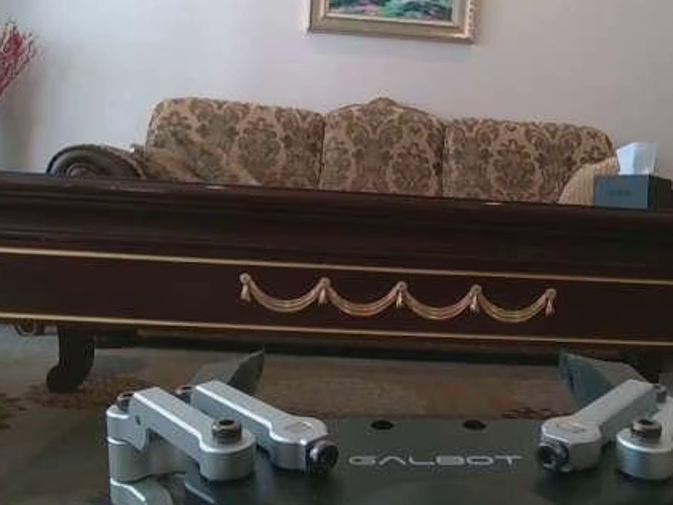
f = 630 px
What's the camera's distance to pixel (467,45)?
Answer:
2.935 m
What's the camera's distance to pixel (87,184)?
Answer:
0.855 m
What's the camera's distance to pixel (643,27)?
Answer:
2.898 m
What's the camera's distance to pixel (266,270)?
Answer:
0.891 m
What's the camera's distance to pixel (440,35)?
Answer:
2.931 m
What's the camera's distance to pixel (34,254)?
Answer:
0.890 m
